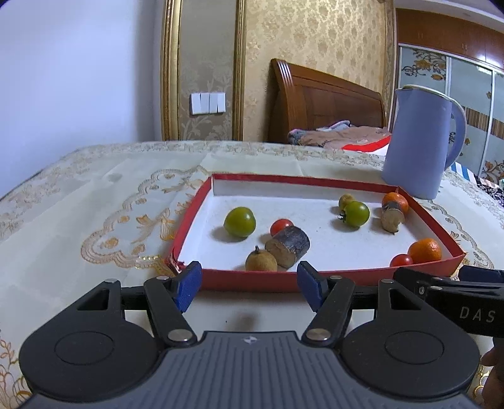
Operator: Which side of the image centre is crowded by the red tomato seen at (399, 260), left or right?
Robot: right
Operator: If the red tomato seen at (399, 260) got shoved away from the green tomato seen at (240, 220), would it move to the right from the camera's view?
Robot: yes
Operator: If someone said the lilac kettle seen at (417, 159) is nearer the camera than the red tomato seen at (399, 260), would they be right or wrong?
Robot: wrong
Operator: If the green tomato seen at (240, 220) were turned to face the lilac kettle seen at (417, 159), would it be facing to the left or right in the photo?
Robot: right
